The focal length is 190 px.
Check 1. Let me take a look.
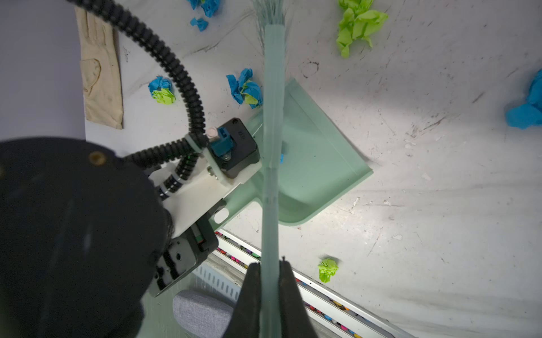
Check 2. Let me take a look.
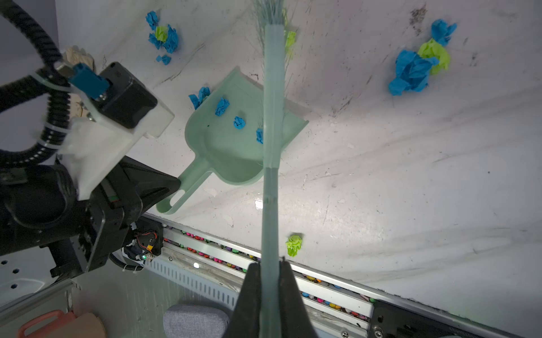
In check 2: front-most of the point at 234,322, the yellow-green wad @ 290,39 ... point at 234,322
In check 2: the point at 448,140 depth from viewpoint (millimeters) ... 220
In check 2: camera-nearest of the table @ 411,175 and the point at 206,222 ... table @ 411,175
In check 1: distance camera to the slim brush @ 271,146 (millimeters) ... 95
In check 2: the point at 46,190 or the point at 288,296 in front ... point at 288,296
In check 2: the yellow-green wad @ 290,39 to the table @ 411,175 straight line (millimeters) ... 227
